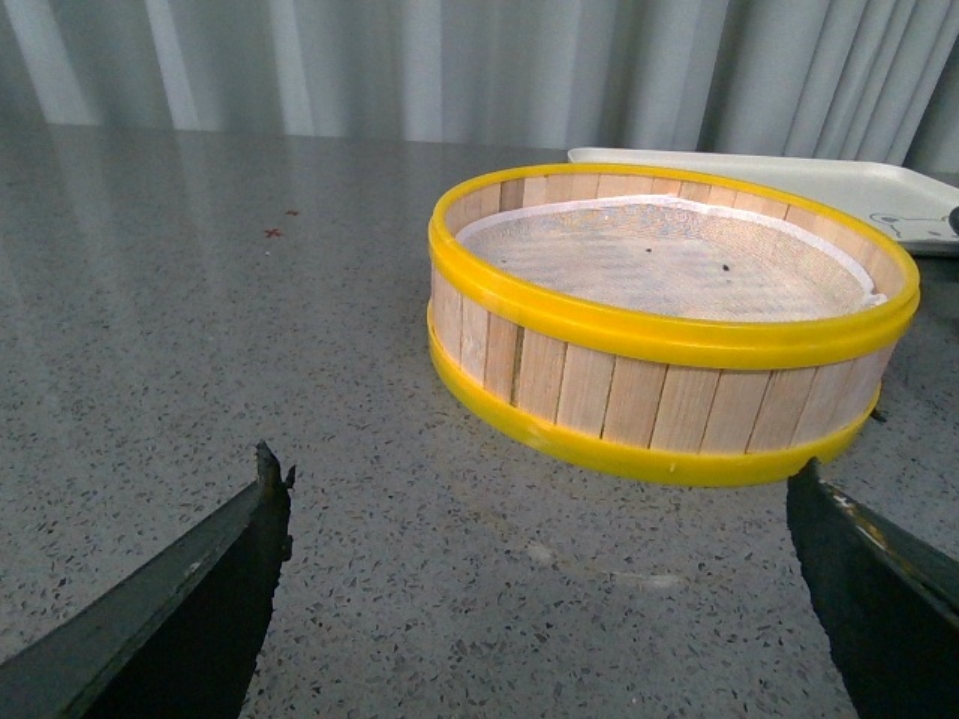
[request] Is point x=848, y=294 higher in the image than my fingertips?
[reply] yes
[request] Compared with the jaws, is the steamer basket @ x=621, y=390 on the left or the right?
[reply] right
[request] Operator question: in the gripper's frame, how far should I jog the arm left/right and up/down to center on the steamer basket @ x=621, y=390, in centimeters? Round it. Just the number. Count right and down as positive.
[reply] 4, 4
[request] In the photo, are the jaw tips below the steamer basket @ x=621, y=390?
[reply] yes
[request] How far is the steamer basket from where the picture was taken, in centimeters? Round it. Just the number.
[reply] 21
